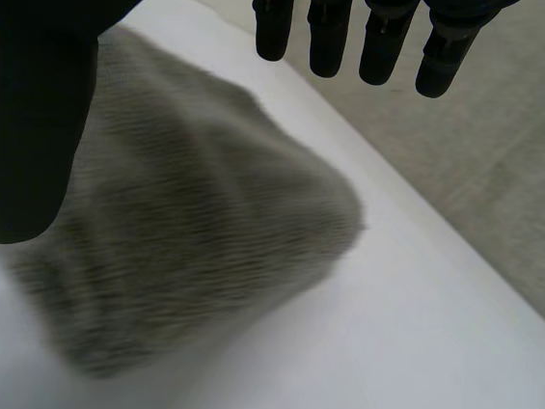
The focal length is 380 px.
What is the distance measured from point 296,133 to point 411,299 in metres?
0.253

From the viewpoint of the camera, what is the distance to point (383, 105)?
2.382ft

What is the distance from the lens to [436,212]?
65.4 centimetres

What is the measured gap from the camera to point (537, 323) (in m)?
0.526

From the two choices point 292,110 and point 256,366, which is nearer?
point 256,366

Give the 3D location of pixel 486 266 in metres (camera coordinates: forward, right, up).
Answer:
(0.584, 0.324, -0.094)

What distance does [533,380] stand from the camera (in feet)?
1.200

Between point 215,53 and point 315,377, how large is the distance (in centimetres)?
49.7

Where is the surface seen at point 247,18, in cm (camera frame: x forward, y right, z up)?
(84.6, -5.6, 41.2)

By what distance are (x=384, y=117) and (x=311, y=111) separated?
0.169 meters

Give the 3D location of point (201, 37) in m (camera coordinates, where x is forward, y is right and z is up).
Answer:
(0.591, -0.112, 0.261)

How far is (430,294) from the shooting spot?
369mm

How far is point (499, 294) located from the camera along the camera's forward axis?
514 millimetres

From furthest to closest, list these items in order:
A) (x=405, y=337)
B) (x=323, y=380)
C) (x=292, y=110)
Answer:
(x=292, y=110)
(x=405, y=337)
(x=323, y=380)

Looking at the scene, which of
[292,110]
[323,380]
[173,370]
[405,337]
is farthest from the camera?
[292,110]

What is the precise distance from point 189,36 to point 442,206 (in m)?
0.492

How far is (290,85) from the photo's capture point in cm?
69.8

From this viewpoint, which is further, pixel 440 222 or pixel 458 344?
pixel 440 222

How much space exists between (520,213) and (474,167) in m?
0.097

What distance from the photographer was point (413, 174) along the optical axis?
2.256ft

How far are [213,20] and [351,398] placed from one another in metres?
0.728

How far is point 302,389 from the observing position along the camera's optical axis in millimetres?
189

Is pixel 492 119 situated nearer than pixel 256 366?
No
